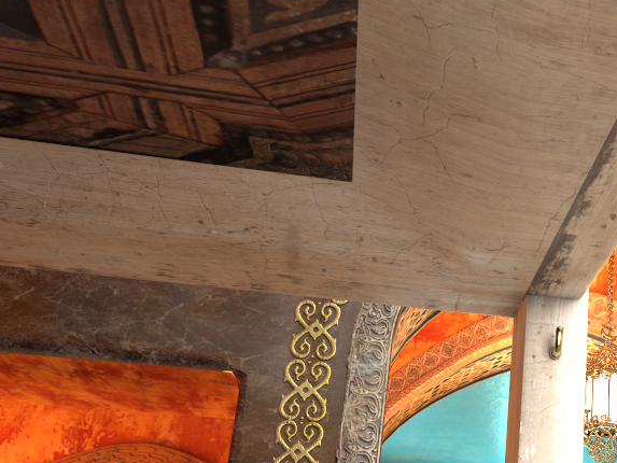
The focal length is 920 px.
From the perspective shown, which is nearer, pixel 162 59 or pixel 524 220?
pixel 162 59

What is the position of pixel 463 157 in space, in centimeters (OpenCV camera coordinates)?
(38, -19, 236)

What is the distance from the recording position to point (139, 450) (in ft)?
26.8

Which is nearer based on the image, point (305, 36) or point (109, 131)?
point (305, 36)

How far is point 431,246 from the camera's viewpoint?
2865 millimetres

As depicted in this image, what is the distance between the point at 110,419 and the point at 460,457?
7.79m

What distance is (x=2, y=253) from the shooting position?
3.29m

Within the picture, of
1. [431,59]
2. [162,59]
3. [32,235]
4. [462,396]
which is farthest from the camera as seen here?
[462,396]

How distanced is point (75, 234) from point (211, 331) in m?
2.27

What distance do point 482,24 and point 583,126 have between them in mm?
377

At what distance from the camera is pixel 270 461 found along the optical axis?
4.95 meters

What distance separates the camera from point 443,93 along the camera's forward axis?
2.16 m

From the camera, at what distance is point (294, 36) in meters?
2.16

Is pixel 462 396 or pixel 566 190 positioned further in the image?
pixel 462 396

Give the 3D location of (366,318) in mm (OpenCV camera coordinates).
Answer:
(311, 472, 5160)

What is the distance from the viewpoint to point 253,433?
502cm

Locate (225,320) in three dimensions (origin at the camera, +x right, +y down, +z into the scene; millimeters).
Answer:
(-436, 491, 5291)

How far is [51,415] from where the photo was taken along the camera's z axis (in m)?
8.36

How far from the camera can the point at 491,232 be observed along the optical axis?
2653 mm

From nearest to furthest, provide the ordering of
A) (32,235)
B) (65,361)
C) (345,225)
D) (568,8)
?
(568,8) < (345,225) < (32,235) < (65,361)

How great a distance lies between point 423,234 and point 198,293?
2.72 m

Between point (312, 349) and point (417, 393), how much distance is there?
332 centimetres

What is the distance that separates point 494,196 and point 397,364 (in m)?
6.13
